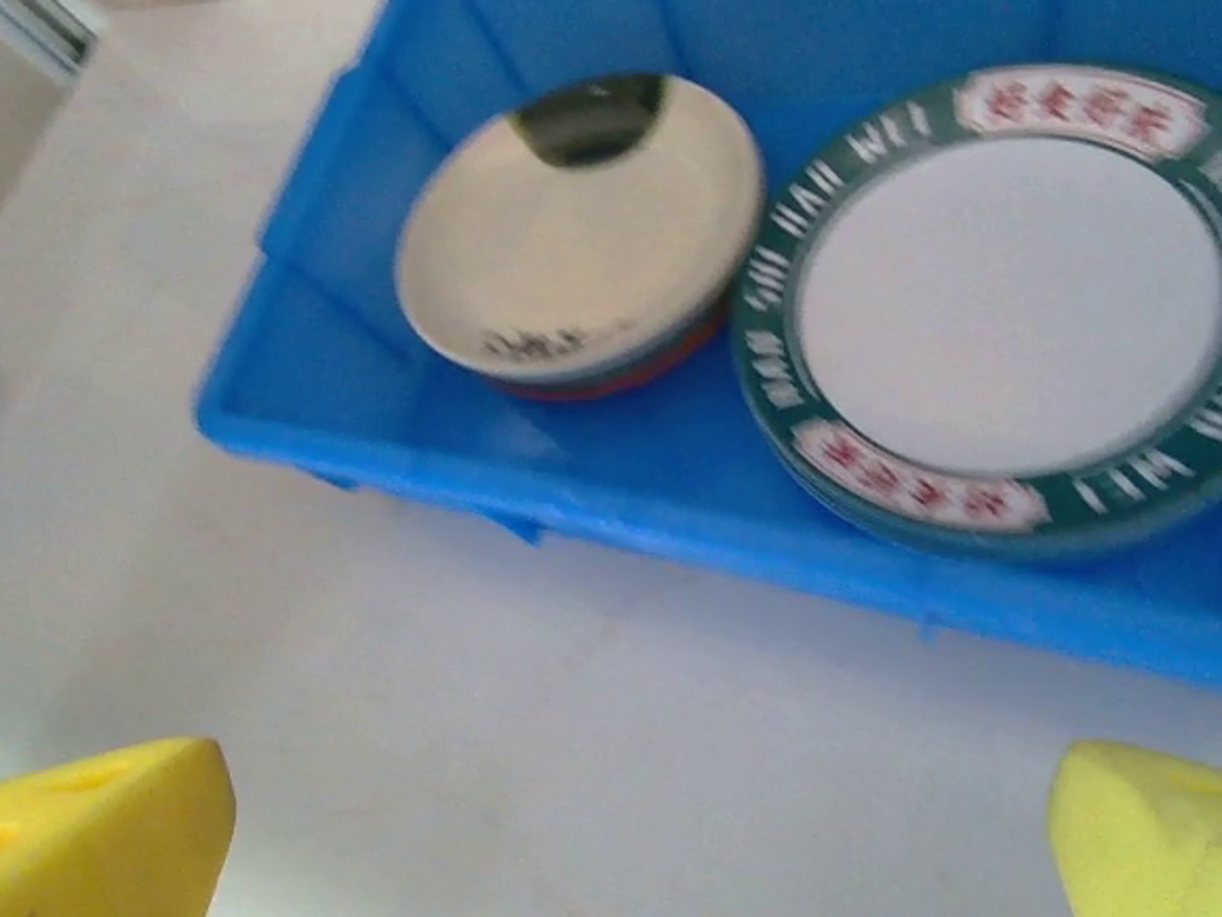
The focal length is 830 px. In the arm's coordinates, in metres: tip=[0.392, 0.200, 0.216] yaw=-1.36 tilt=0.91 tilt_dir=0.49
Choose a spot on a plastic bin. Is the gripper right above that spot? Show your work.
Plastic bin: at (654, 519)
Spot straight below the gripper: (836, 814)
Error right in the image ~ -0.030 m
Error up in the image ~ 0.070 m
Image right, in the arm's axes = (cos(yaw), sin(yaw)) = (cos(-1.36), sin(-1.36)) = (0.209, -0.978)
Image up, in the arm's axes = (-sin(yaw), cos(yaw)) = (0.978, 0.209)
Move = error right * image right + error up * image up = -0.030 * (0.209, -0.978) + 0.070 * (0.978, 0.209) = (0.062, 0.044) m
Target = tip + move = (0.392, 0.200) + (0.062, 0.044) = (0.454, 0.244) m
Length of the move = sqrt(0.062**2 + 0.044**2) = 0.076 m
Lined up (within 0.02 m)? 0.076 >= 0.02, so no
